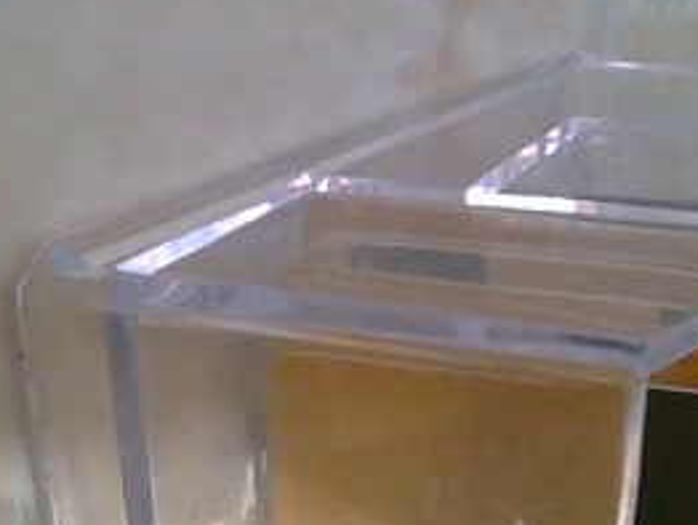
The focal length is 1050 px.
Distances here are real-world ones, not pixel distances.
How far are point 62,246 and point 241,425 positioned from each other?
0.027m

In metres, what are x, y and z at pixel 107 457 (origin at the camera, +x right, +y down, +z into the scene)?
(-0.023, 0.018, 0.097)

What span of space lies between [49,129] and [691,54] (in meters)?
0.136

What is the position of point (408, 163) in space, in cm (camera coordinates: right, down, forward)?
(0.7, -1.2, 12.4)

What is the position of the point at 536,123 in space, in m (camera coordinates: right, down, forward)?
(0.026, -0.019, 0.147)

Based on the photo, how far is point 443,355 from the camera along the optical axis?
83 millimetres

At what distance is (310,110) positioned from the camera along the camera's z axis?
109 mm

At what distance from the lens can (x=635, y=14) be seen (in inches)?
6.52

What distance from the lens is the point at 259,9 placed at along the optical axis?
10.0cm

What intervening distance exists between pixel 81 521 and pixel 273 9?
0.171ft

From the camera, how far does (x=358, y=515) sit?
94 millimetres

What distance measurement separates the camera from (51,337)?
0.089 metres

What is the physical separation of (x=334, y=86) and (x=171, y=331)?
0.110ft

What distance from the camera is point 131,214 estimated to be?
0.305 feet

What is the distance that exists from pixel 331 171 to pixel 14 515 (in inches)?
1.92

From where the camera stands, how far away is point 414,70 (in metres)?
0.123

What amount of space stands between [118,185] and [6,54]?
1.6 centimetres

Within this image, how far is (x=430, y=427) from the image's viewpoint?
8.7 centimetres
